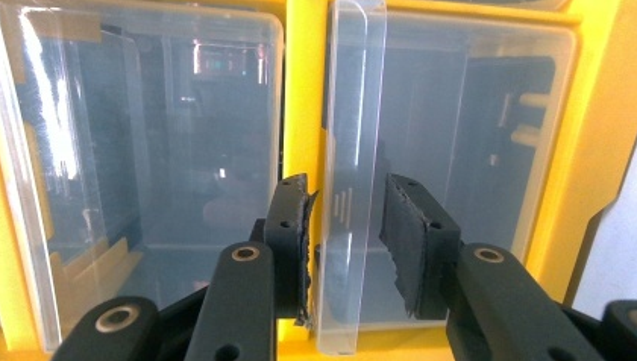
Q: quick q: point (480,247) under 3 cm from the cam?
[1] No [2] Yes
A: 1
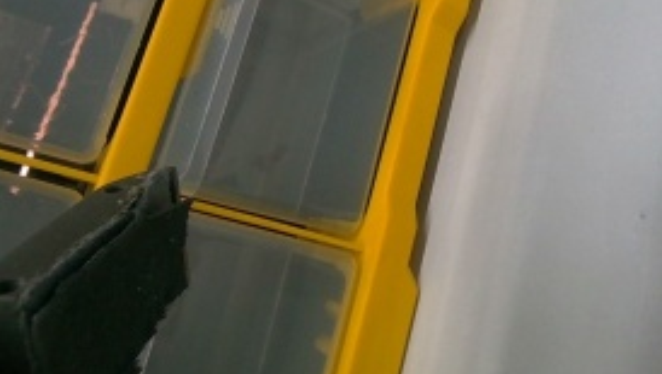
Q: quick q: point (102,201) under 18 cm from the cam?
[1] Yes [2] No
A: 1
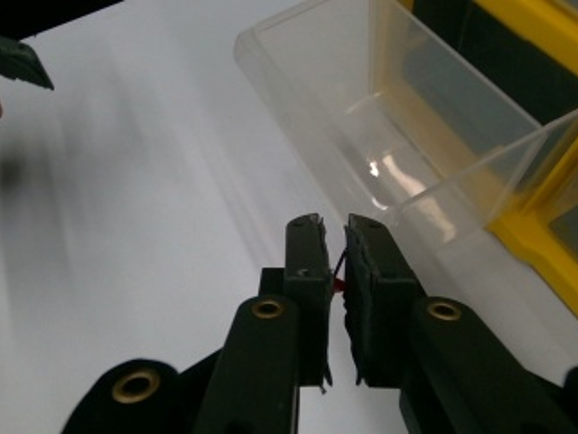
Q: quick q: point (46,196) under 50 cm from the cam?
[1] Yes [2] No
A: 1
